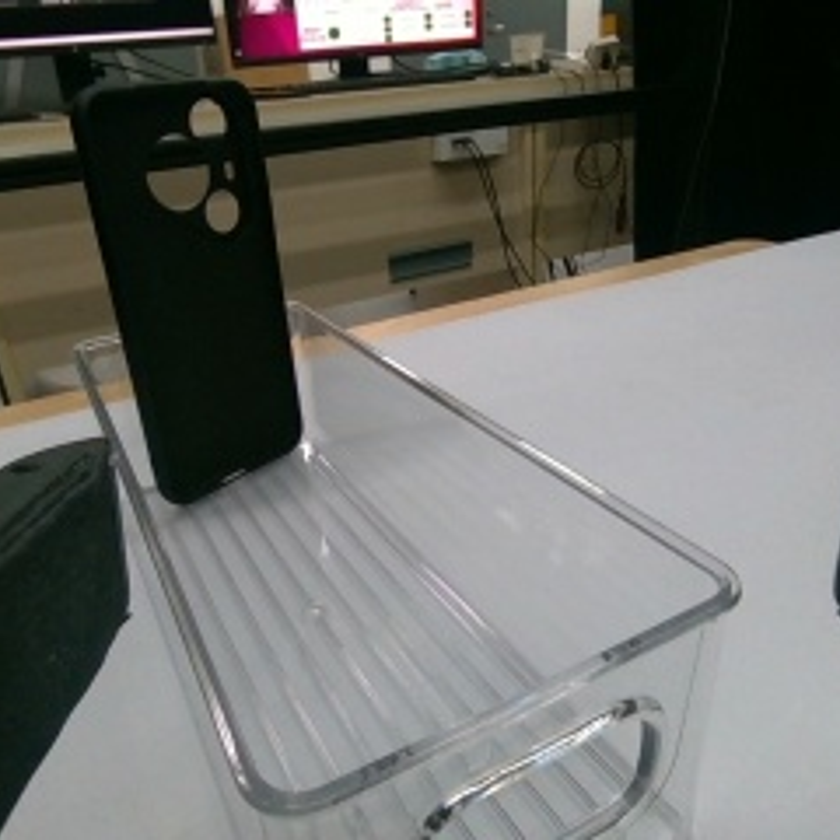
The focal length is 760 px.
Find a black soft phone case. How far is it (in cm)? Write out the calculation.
Pixel: (187, 243)
Edges: (158, 85), (224, 482)
Apparent span = √((224 − 158)² + (482 − 85)²) = 402 px
Real span ≈ 16.3 cm
Distance = focal length × real span / apparent span = 760 × 16.3 / 402 = 30.8 cm
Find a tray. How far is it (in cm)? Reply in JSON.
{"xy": [439, 617], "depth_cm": 25.4}
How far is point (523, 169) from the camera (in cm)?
169.5
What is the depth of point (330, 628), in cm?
25.4
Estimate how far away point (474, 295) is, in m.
1.77
